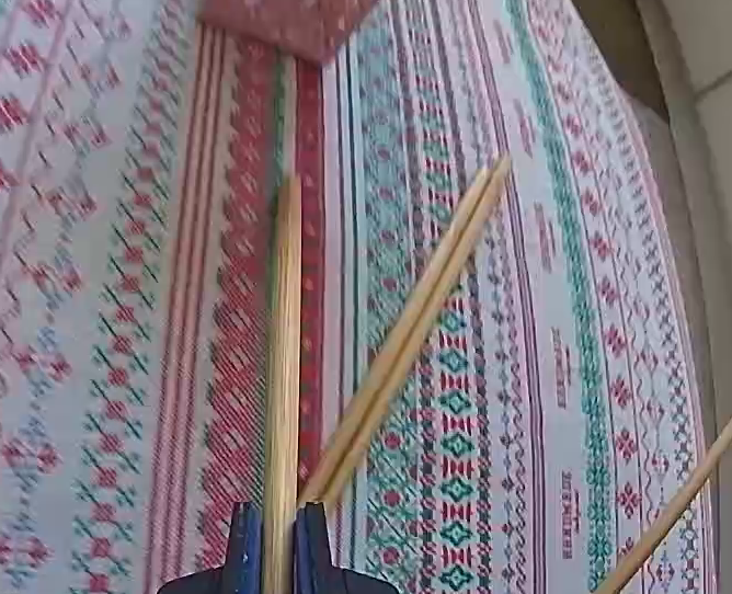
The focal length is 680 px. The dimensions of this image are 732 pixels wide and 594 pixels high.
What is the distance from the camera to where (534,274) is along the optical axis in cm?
34.6

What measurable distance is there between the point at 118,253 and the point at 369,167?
128 millimetres

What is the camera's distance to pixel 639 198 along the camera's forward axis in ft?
1.44

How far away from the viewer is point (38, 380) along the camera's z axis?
0.655 ft

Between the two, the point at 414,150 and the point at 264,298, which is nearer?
the point at 264,298

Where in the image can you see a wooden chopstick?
(281, 322)

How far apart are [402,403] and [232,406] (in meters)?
0.07

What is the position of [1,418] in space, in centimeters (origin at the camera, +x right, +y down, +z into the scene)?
(-11.4, 3.7, 18.9)

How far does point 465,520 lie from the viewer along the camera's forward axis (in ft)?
0.88

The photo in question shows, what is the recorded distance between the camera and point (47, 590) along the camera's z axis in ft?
0.58

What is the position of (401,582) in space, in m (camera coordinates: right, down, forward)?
(0.016, 0.108, 0.243)

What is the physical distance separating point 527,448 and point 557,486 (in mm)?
25

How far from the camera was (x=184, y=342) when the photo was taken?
232 mm

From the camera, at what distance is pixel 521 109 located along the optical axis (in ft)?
1.30

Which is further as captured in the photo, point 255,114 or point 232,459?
point 255,114

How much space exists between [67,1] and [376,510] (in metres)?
0.25

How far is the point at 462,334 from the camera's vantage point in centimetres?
30.2

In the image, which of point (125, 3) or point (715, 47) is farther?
point (715, 47)
